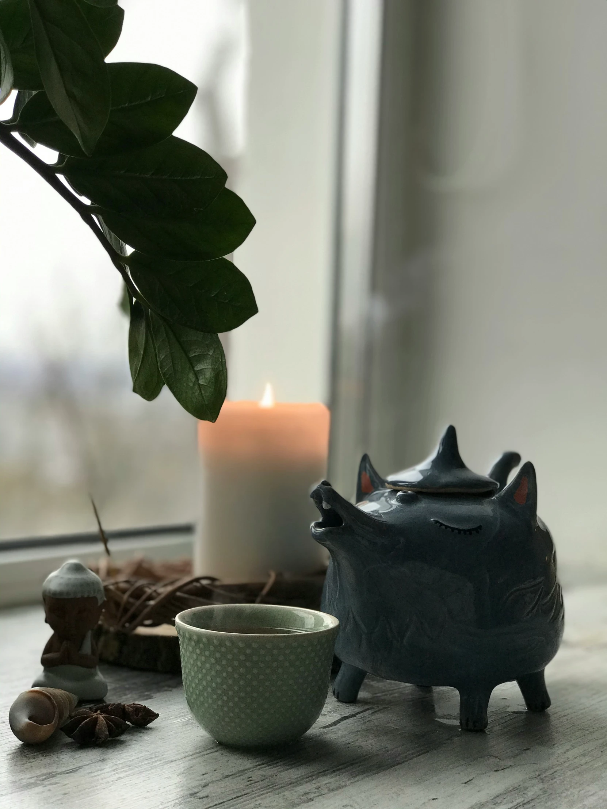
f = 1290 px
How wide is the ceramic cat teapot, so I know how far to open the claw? 13.2 cm
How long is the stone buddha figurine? 7.6 cm
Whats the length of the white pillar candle 12.9 cm
